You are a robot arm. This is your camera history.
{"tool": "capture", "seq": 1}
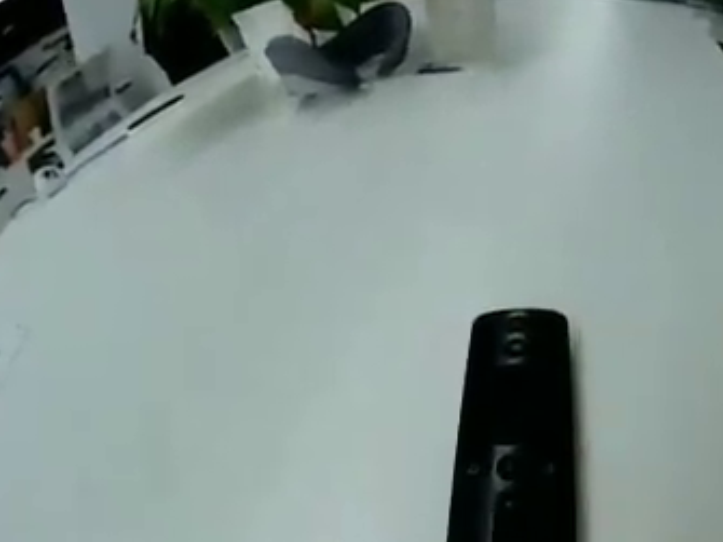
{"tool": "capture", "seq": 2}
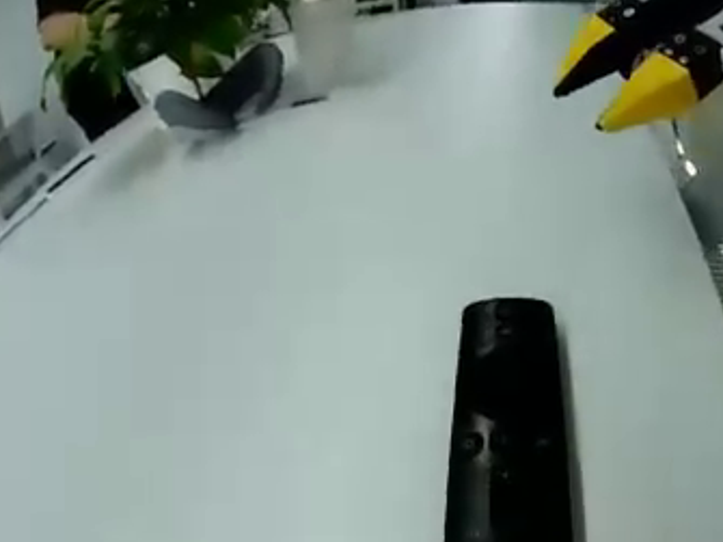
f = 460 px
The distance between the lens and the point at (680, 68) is 14.6 cm.
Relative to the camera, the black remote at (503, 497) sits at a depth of 10.2 cm.
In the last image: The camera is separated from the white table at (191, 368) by 22.1 cm.
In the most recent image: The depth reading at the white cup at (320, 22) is 50.1 cm.
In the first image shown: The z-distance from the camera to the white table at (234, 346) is 21.7 cm.
